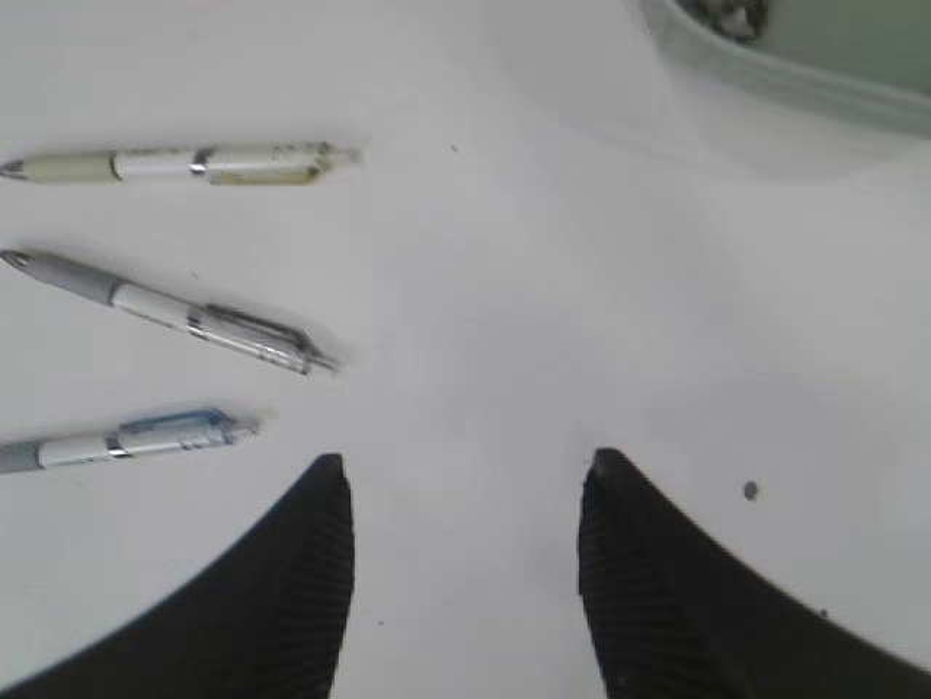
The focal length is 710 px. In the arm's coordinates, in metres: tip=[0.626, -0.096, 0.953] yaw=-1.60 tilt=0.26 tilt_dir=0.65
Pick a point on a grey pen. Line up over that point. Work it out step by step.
Grey pen: pixel (282, 345)
Spot straight below the gripper: (522, 295)
Offset right in the picture ≈ -0.093 m
Offset up in the picture ≈ -0.021 m
Picture right, in the arm's axes = (cos(yaw), sin(yaw)) = (cos(-1.60), sin(-1.60)) = (-0.029, -1.000)
Picture up, in the arm's axes = (-sin(yaw), cos(yaw)) = (1.000, -0.029)
Move = offset right * picture right + offset up * picture up = -0.093 * (-0.029, -1.000) + (-0.021) * (1.000, -0.029) = (-0.018, 0.094) m
New position = tip + move = (0.626, -0.096) + (-0.018, 0.094) = (0.608, -0.002) m
Distance to move = sqrt((-0.018)^2 + 0.094^2) = 0.096 m
Already lined up (within 0.02 m)? 0.096 >= 0.02, so no
